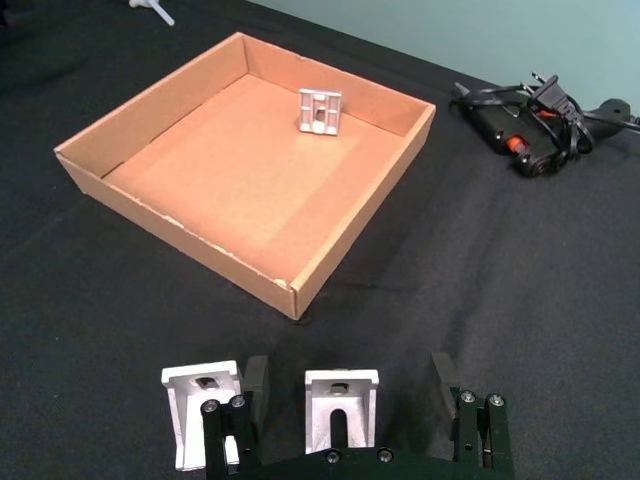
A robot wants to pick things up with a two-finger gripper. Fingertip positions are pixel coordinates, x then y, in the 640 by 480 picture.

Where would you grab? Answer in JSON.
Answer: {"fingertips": [[331, 204], [399, 233]]}

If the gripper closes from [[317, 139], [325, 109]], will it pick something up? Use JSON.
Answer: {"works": true}

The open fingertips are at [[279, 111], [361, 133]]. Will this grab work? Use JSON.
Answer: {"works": true}

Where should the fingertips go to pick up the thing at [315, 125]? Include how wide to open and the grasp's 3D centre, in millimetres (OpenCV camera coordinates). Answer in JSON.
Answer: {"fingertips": [[292, 118], [346, 126]], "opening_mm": 47, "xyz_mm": [0, -101, 337]}

